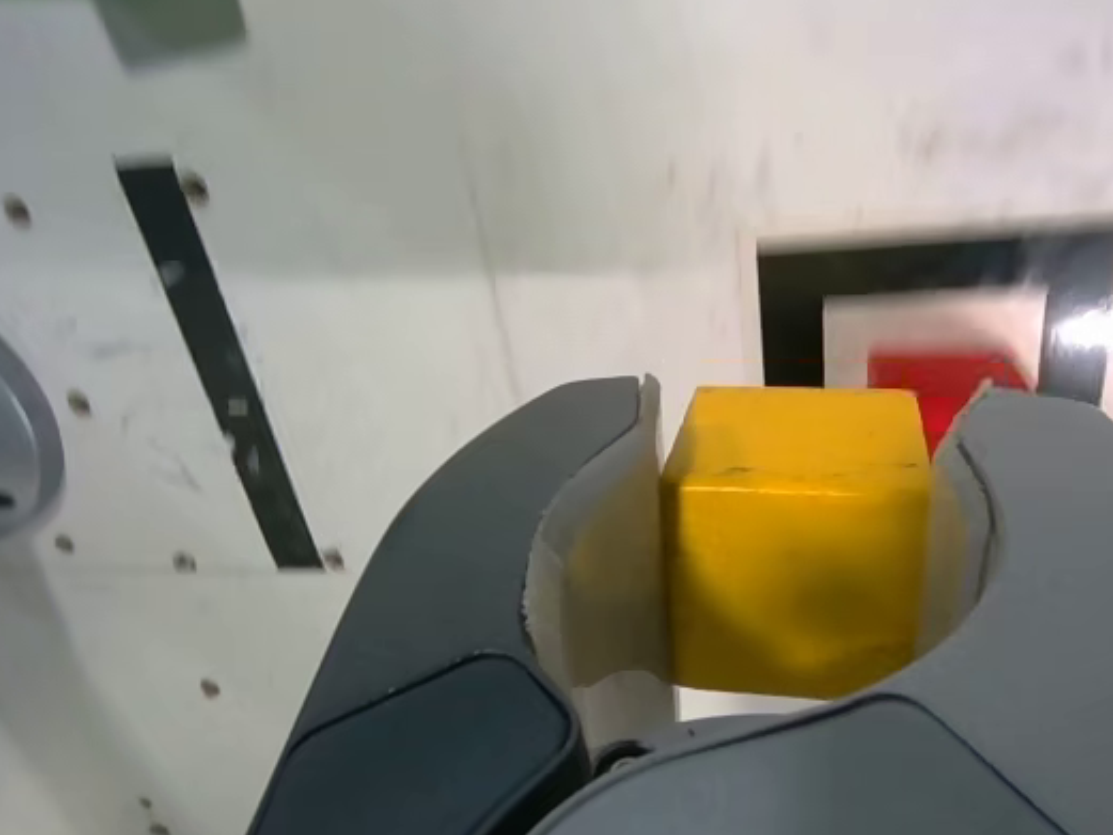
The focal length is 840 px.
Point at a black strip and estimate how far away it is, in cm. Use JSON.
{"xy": [152, 188], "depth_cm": 25.2}
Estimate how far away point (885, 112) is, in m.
0.214
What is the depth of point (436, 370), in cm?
26.8
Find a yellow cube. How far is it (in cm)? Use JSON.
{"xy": [787, 635], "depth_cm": 11.7}
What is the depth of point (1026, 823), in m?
0.054
